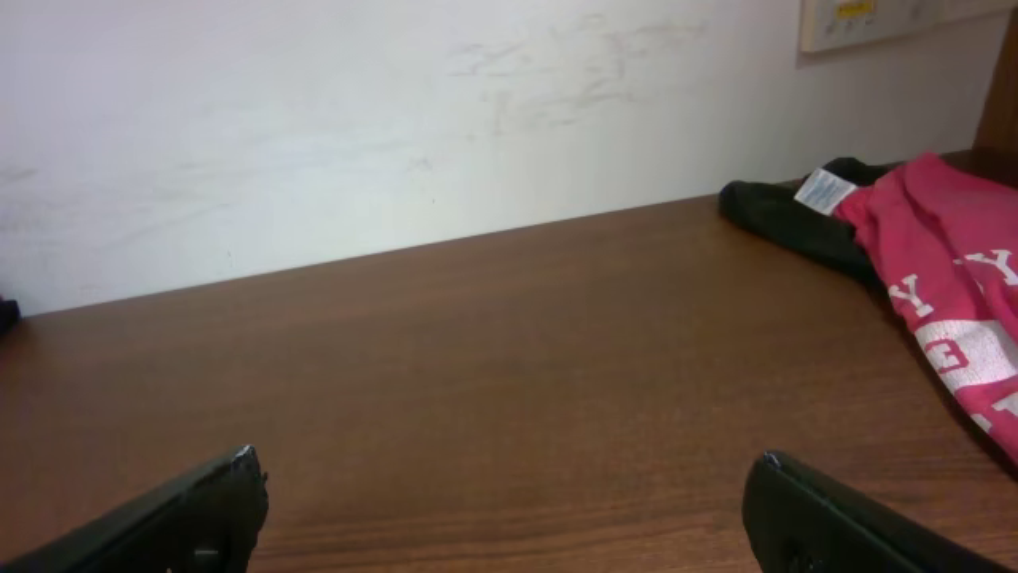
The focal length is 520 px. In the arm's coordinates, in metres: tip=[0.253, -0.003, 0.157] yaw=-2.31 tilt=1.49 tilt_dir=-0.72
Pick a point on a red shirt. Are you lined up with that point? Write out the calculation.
Red shirt: pixel (955, 303)
Spot straight below the gripper: below the image
Error right in the image ~ 0.269 m
Error up in the image ~ 0.221 m
Image right, in the arm's axes = (cos(yaw), sin(yaw)) = (cos(-2.31), sin(-2.31)) = (-0.674, -0.739)
Image up, in the arm's axes = (-sin(yaw), cos(yaw)) = (0.739, -0.674)
Move = error right * image right + error up * image up = 0.269 * (-0.674, -0.739) + 0.221 * (0.739, -0.674) = (-0.018, -0.348) m
New position = tip + move = (0.253, -0.003) + (-0.018, -0.348) = (0.235, -0.351) m
Length of the move = sqrt((-0.018)**2 + (-0.348)**2) = 0.348 m
Lined up (within 0.02 m)? 0.348 >= 0.02, so no
